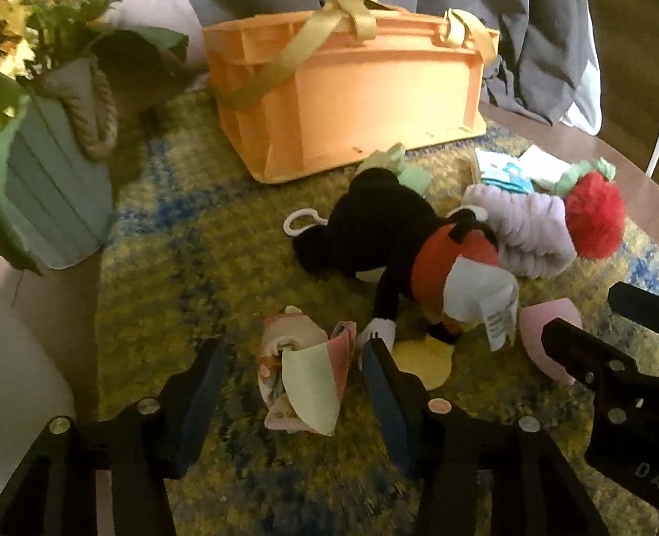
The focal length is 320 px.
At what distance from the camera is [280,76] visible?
193mm

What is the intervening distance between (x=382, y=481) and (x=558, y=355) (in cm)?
9.5

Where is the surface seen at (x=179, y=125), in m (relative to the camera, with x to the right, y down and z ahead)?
(-0.181, -0.177, 0.335)

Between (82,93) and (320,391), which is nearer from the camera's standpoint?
(320,391)

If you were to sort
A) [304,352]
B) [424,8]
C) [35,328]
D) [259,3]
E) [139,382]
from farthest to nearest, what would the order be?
[424,8] > [259,3] > [35,328] > [139,382] > [304,352]

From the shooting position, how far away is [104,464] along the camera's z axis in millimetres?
50

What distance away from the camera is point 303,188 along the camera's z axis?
0.263 meters

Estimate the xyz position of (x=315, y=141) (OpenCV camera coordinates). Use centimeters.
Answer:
(-1.0, -10.9, 26.0)

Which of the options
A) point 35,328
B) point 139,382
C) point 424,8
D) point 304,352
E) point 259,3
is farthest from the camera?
point 424,8

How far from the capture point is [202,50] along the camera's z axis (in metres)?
0.320

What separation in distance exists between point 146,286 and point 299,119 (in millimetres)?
167

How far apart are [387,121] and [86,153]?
0.870 ft

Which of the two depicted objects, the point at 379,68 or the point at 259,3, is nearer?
the point at 379,68

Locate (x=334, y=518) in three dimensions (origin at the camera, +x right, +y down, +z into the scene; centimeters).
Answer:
(0.6, 10.5, 10.3)

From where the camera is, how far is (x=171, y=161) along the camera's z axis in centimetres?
31.3

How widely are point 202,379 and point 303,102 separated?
219mm

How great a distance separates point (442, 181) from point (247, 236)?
0.585 feet

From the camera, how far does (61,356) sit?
15.5 centimetres

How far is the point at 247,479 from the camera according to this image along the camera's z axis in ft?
0.376

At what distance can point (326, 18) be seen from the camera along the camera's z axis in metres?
0.171

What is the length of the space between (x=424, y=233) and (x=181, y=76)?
1.196ft

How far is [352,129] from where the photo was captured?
0.881 feet

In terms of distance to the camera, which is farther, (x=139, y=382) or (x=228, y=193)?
(x=228, y=193)
